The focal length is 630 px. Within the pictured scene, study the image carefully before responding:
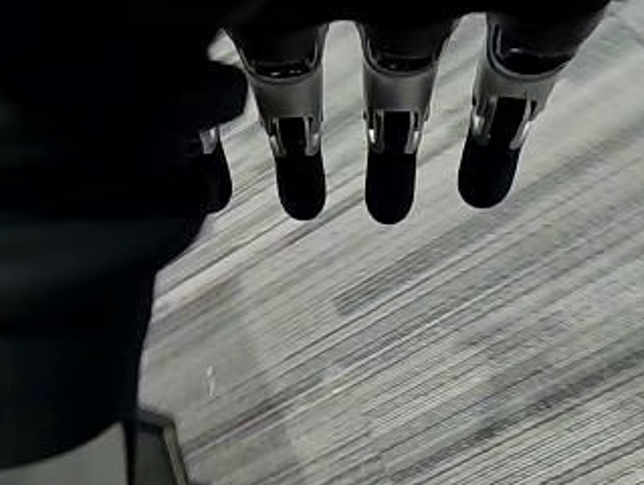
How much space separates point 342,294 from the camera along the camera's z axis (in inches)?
27.71

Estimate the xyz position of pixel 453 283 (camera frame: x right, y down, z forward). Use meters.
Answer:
(0.138, 0.043, 0.665)

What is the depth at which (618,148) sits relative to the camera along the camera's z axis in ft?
2.217

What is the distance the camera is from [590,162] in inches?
26.74

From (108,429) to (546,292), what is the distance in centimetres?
60.4

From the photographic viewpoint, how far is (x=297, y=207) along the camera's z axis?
0.217 m

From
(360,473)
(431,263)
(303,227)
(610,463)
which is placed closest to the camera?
(610,463)

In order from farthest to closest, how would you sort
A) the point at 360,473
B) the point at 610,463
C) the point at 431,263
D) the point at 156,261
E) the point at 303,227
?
the point at 303,227, the point at 431,263, the point at 360,473, the point at 610,463, the point at 156,261

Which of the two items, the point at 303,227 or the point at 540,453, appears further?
the point at 303,227

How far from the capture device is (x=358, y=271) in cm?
71.1

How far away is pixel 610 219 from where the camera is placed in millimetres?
641

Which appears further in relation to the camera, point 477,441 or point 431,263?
point 431,263

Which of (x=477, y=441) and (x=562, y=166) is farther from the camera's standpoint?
(x=562, y=166)

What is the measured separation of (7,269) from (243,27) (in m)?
0.074

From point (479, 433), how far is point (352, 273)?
0.746ft

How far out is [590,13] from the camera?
10.8 centimetres

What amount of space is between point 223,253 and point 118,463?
71.5 cm

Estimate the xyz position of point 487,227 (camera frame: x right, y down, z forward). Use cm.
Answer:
(17.5, -1.5, 68.4)

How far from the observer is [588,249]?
633 millimetres

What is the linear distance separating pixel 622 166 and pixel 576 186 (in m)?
0.047

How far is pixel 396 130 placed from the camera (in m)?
0.184

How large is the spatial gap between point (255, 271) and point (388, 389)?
0.226 meters

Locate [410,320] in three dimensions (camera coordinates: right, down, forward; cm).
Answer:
(9.4, 8.1, 66.1)
